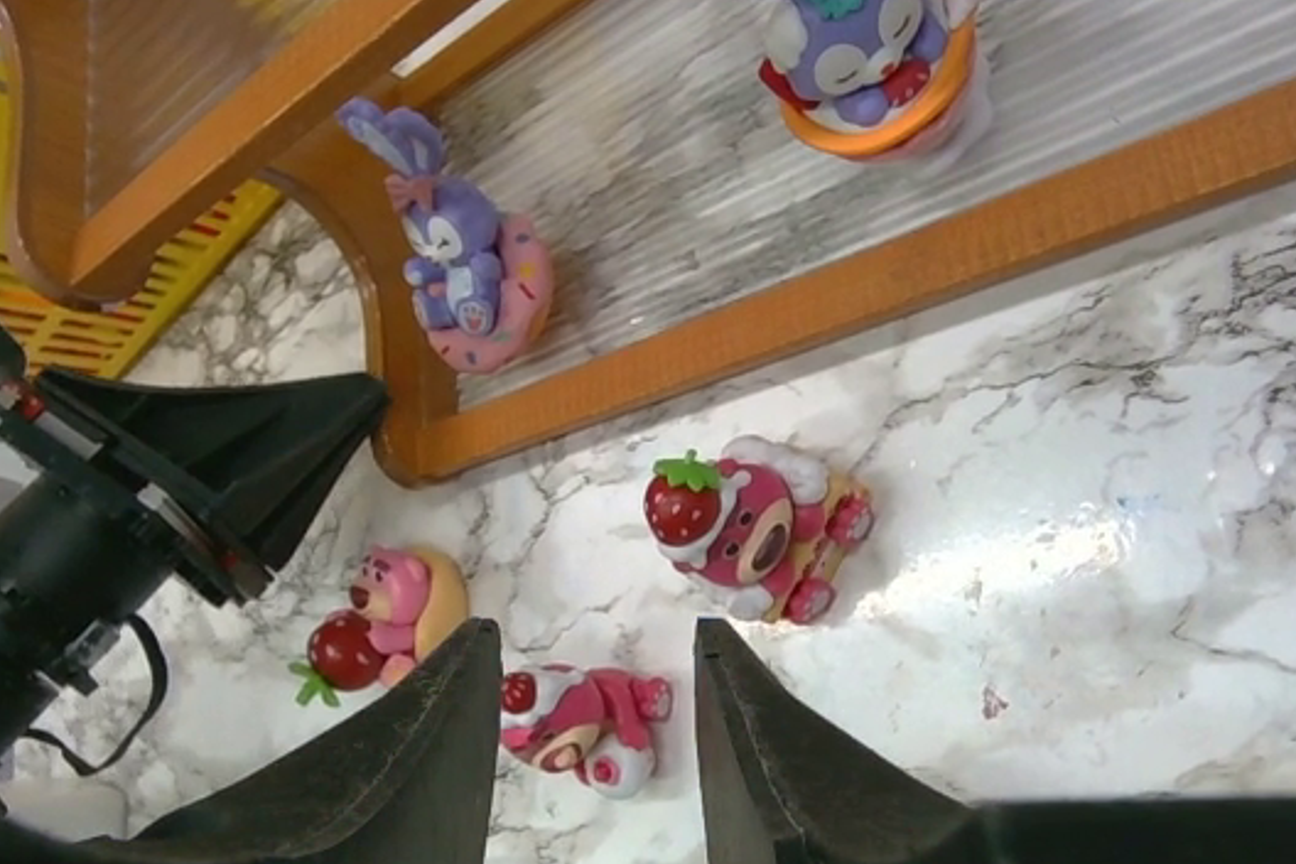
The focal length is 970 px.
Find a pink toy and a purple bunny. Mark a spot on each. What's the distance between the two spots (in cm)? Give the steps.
Pink toy: at (570, 720), depth: about 30.3 cm
Purple bunny: at (450, 219), depth: about 33.6 cm
Difference across the image: about 17.3 cm
Depth difference = 33.6 - 30.3 = 3.3 cm
Total distance = sqrt(difference across the image^2 + depth difference^2) = sqrt(17.3^2 + 3.3^2) = 17.6 cm
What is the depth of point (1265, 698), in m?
0.228
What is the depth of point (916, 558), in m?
0.285
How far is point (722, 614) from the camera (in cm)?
32.5
